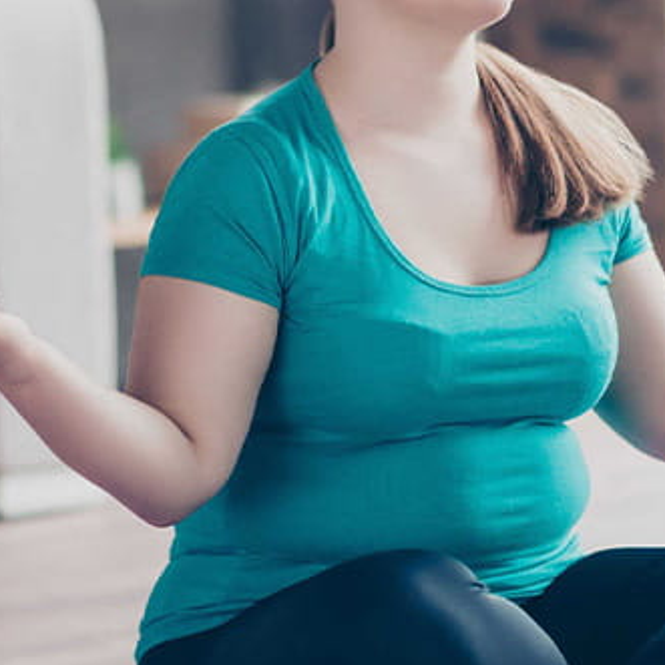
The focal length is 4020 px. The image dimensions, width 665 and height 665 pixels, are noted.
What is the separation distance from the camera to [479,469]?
9.10ft

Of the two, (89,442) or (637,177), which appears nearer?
(89,442)

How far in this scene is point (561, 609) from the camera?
9.51 feet

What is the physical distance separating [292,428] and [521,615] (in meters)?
0.23

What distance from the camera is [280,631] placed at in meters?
2.64

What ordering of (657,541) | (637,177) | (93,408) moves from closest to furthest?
1. (93,408)
2. (637,177)
3. (657,541)

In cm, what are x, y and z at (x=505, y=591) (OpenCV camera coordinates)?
(12, 18, 286)

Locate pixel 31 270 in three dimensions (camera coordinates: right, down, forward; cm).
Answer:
(-38, -8, 510)

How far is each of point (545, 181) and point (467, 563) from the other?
11.6 inches

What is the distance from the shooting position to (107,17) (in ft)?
24.7

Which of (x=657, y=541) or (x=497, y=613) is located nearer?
(x=497, y=613)

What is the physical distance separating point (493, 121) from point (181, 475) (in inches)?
19.0

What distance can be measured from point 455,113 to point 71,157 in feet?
7.51

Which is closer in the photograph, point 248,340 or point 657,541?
point 248,340

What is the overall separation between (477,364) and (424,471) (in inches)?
3.2

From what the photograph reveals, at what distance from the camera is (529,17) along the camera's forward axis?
7.98 m

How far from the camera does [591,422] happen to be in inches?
244

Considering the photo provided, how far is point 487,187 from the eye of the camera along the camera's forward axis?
9.52 feet

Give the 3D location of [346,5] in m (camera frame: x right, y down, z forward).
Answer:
(0.01, -0.23, 2.86)

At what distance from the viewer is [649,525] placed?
482 centimetres

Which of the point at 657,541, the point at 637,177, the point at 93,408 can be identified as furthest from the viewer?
the point at 657,541

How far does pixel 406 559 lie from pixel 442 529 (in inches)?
5.4

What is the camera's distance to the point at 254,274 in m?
2.68
